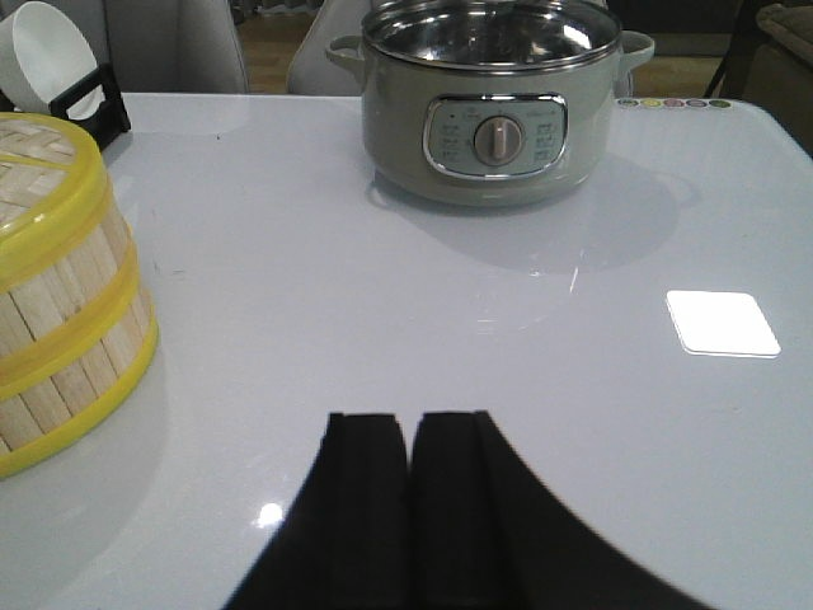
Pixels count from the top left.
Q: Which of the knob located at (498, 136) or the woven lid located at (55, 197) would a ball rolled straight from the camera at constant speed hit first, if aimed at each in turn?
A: The woven lid
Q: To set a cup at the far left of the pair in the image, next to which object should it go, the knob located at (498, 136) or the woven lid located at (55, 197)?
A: The woven lid
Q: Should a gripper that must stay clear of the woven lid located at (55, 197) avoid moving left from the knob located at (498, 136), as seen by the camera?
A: Yes
